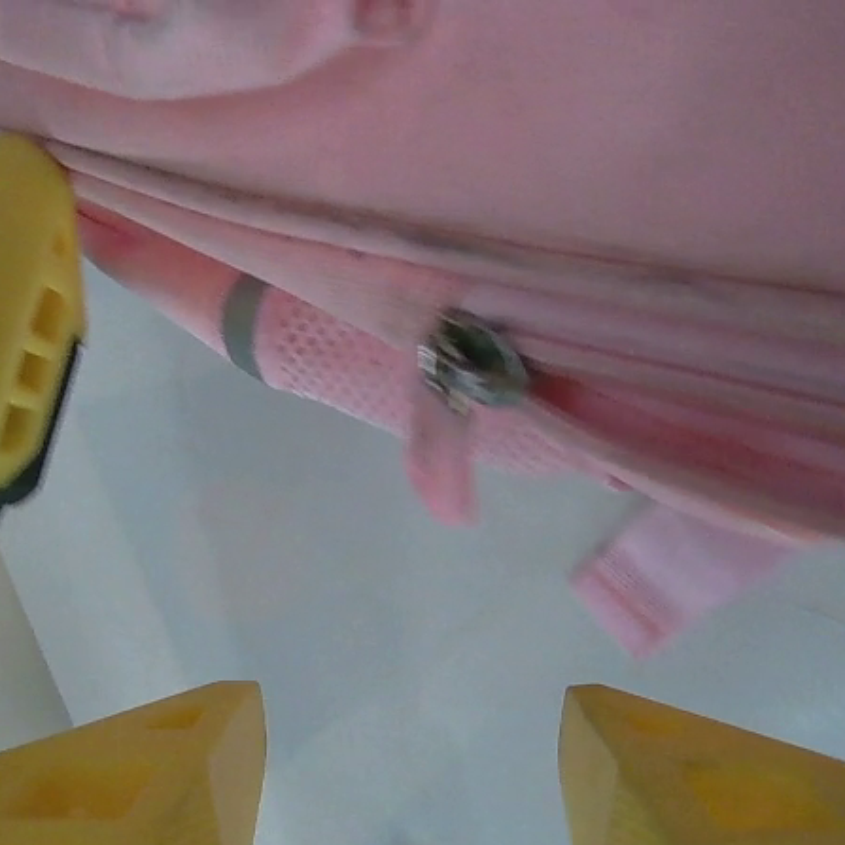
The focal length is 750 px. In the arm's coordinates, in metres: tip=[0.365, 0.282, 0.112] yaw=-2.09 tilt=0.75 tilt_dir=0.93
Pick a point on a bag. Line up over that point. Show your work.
Bag: pixel (791, 360)
Spot straight below the gripper: (716, 489)
Error right in the image: about 0.028 m
Error up in the image: about 0.046 m
Image right, in the arm's axes = (cos(yaw), sin(yaw)) = (cos(-2.09), sin(-2.09)) = (-0.496, -0.868)
Image up, in the arm's axes = (-sin(yaw), cos(yaw)) = (0.868, -0.496)
Move = error right * image right + error up * image up = 0.028 * (-0.496, -0.868) + 0.046 * (0.868, -0.496) = (0.026, -0.047) m
Target = tip + move = (0.365, 0.282) + (0.026, -0.047) = (0.391, 0.235) m
Length of the move = sqrt(0.026^2 + (-0.047)^2) = 0.054 m
Lined up before the move (within 0.02 m)? 0.054 >= 0.02, so no
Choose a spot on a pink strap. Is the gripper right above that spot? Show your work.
Pink strap: pixel (677, 566)
Spot straight below the gripper: (716, 489)
Error right in the image: about -0.006 m
Error up in the image: about -0.022 m
Image right, in the arm's axes = (cos(yaw), sin(yaw)) = (cos(-2.09), sin(-2.09)) = (-0.496, -0.868)
Image up, in the arm's axes = (-sin(yaw), cos(yaw)) = (0.868, -0.496)
Move = error right * image right + error up * image up = -0.006 * (-0.496, -0.868) + (-0.022) * (0.868, -0.496) = (-0.016, 0.016) m
Target = tip + move = (0.365, 0.282) + (-0.016, 0.016) = (0.349, 0.298) m
Length of the move = sqrt((-0.016)^2 + 0.016^2) = 0.023 m
Lined up (within 0.02 m)? 0.023 >= 0.02, so no
